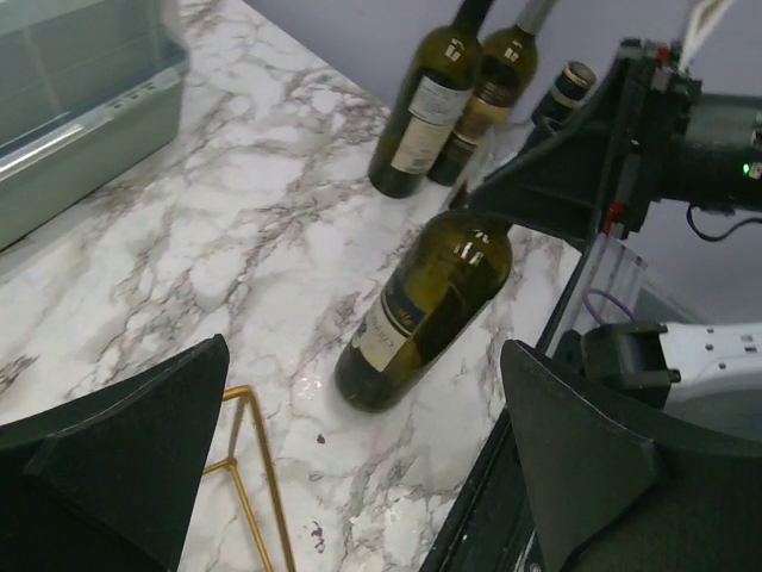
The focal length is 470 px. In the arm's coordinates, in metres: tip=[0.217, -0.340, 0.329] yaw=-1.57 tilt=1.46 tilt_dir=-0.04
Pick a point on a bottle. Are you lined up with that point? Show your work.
Bottle: at (423, 312)
Where the gripper would land, going straight down: (269, 504)
Offset right in the image ≈ 0.080 m
Offset up in the image ≈ 0.107 m
Image right, in the arm's axes = (cos(yaw), sin(yaw)) = (cos(-1.57), sin(-1.57)) = (0.001, -1.000)
Image up, in the arm's axes = (-sin(yaw), cos(yaw)) = (1.000, 0.001)
Move = offset right × image right + offset up × image up = 0.080 × (0.001, -1.000) + 0.107 × (1.000, 0.001) = (0.107, -0.080) m
New position = tip + move = (0.217, -0.340) + (0.107, -0.080) = (0.324, -0.420) m
Length of the move = √(0.107² + (-0.080)²) = 0.134 m
Lined up (within 0.02 m)? 0.134 ≥ 0.02, so no
